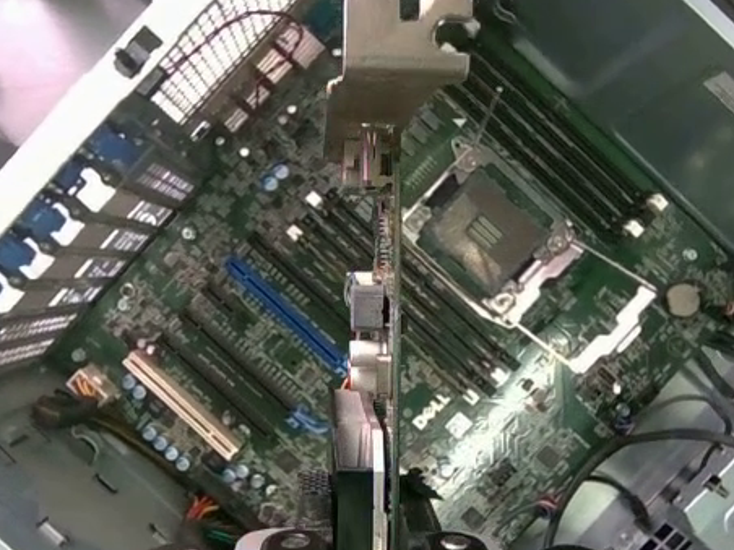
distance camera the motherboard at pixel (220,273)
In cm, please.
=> Looks like 38.0 cm.
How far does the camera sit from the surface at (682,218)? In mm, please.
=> 389 mm or so.
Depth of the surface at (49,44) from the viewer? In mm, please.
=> 392 mm, roughly.
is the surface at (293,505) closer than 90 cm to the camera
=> Yes
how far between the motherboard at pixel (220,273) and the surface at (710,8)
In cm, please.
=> It comes to 27.2 cm.
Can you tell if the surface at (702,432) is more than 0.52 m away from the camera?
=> No
